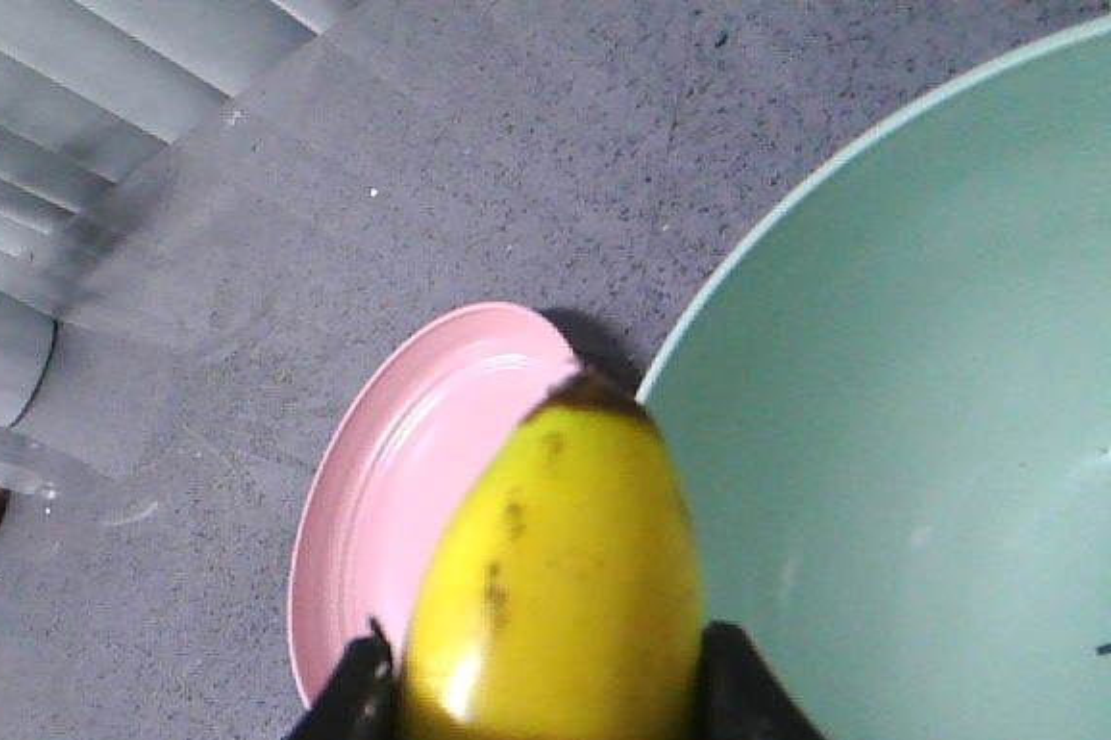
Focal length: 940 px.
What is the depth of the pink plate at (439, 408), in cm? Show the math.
Physical size ≈ 18.7 cm
Opposite edges: (292, 657), (515, 306)
Size in pixels = √((515 − 292)² + (657 − 306)²) = 416 px
Depth = focal length × physical size / size in pixels = 940 × 18.7 / 416 = 42.3 cm
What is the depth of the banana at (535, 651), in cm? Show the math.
Physical size ≈ 3.1 cm
Opposite edges: (408, 640), (697, 666)
Size in pixels = √((697 − 408)² + (666 − 640)²) = 290 px
Depth = focal length × physical size / size in pixels = 940 × 3.1 / 290 = 10.0 cm
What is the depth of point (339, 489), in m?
0.465
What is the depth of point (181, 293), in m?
0.842
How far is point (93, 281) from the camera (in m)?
1.106
